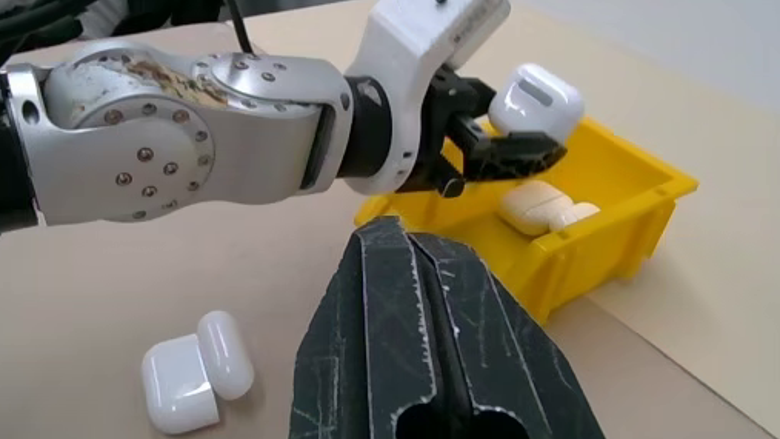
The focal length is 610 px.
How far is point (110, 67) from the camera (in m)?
0.215
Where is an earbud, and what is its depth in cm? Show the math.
Pixel: (188, 370)
Edges: (145, 393), (246, 355)
Size in pixels = sqrt((246 - 145)^2 + (393 - 355)^2) = 108 px
True size: about 5.1 cm
Distance = focal length * true size / size in pixels = 610 * 5.1 / 108 = 28.8 cm
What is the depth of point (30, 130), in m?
0.201
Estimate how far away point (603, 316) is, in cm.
36.7
